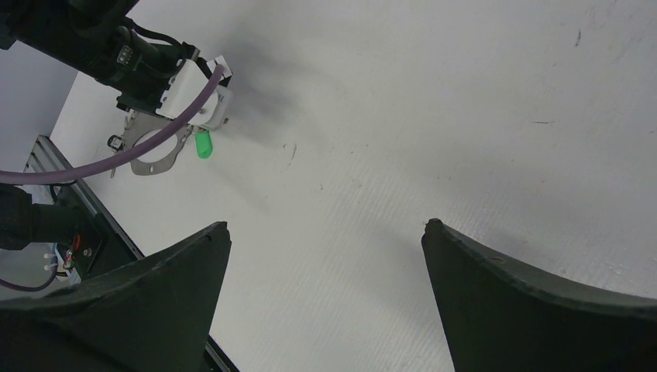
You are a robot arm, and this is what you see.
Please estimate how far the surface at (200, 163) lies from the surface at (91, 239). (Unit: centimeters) 26.3 centimeters.
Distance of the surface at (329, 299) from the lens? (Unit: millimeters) 318 millimeters.
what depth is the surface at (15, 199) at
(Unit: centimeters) 50.8 centimeters.
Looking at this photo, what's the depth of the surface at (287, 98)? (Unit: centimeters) 39.1 centimeters.
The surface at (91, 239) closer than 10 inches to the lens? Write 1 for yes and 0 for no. 0
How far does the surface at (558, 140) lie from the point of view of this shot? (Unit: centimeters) 24.8 centimeters.
